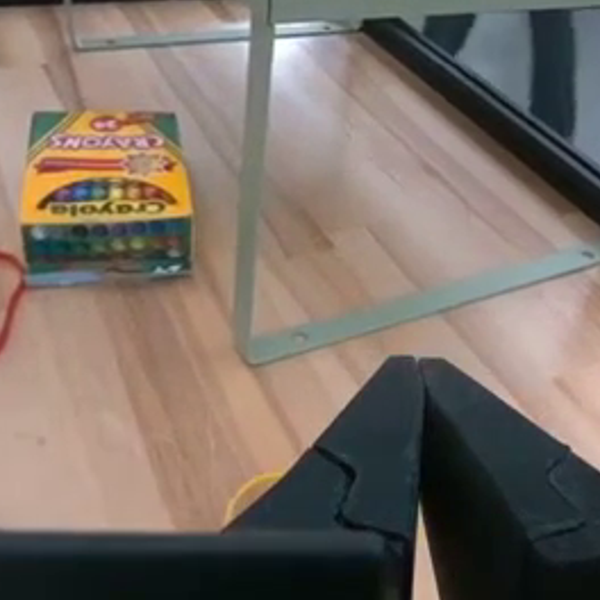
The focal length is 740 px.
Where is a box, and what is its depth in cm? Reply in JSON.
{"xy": [103, 182], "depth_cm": 34.0}
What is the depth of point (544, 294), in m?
0.366
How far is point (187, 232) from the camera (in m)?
0.332
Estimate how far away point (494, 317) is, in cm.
34.8
